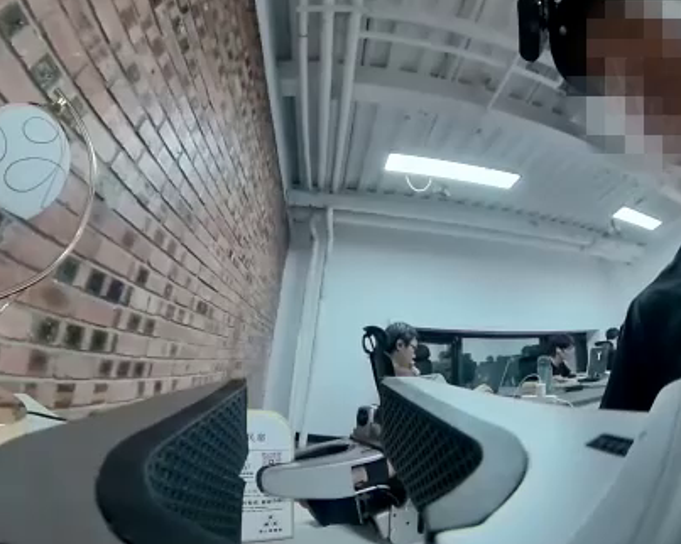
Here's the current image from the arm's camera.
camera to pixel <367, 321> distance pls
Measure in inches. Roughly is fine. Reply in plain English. Along the camera's viewing axis, pixel <367, 321> is 121 in out.
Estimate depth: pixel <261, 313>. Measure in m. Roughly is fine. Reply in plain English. The camera is separated from pixel <261, 313> by 2.06 m.
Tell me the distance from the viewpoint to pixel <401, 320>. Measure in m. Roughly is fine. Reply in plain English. Pixel <401, 320> sits 3.15 m from the camera.
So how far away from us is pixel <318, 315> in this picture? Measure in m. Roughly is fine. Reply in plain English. From the lens, pixel <318, 315> is about 2.76 m away.
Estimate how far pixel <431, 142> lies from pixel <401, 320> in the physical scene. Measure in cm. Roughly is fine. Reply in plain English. The segment joining pixel <401, 320> and pixel <431, 142> has a length of 207 cm.
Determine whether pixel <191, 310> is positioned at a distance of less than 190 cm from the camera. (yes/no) Yes.
